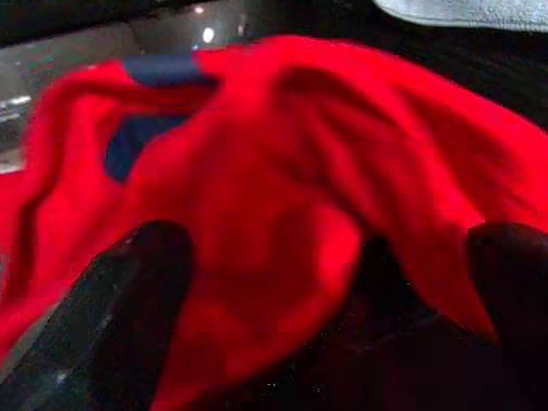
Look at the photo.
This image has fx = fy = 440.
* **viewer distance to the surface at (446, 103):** 12 cm
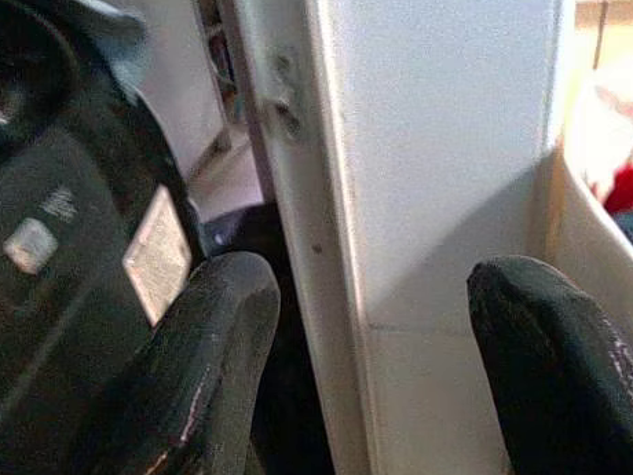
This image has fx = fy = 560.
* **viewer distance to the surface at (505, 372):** 9 cm
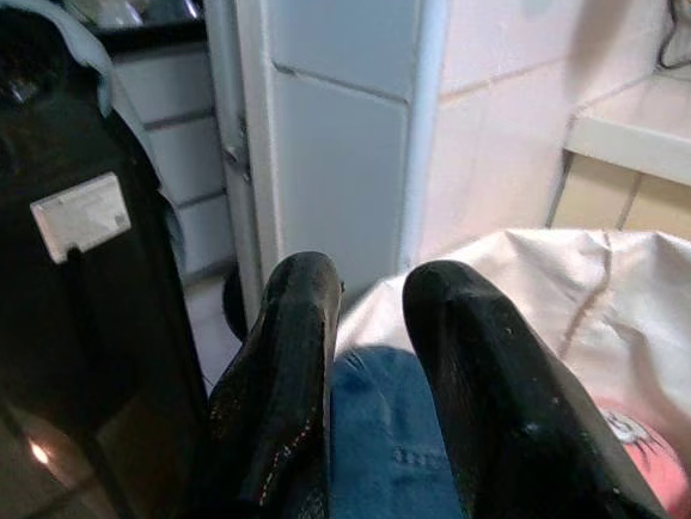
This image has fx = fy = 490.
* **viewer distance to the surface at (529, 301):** 37 cm
